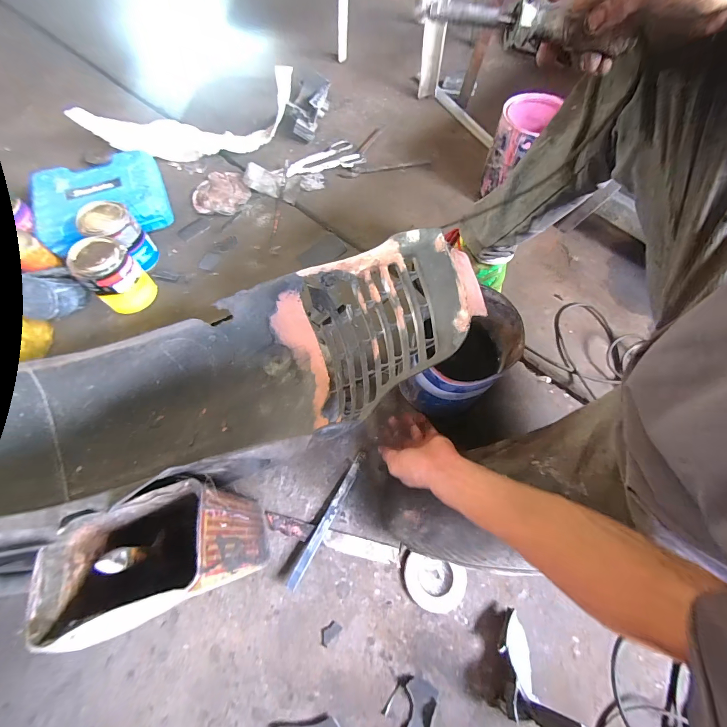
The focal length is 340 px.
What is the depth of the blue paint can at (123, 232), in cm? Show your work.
Opposite edges: (78, 211), (159, 256)
Real size ≈ 20.5 cm
Size in pixels = √((159 − 78)² + (256 − 211)²) = 93 px
Depth = focal length × real size ÷ size in pixels = 340 × 20.5 ÷ 93 = 74.9 cm
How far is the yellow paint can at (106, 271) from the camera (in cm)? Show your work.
Opposite edges: (76, 242), (150, 305)
Real size ≈ 20.2 cm
Size in pixels = √((150 − 76)² + (305 − 242)²) = 97 px
Depth = focal length × real size ÷ size in pixels = 340 × 20.2 ÷ 97 = 70.8 cm
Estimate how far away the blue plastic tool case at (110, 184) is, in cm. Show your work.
Opposite edges: (33, 219), (163, 182)
Real size ≈ 33.4 cm
Size in pixels = √((163 − 33)² + (219 − 182)²) = 135 px
Depth = focal length × real size ÷ size in pixels = 340 × 33.4 ÷ 135 = 84.1 cm
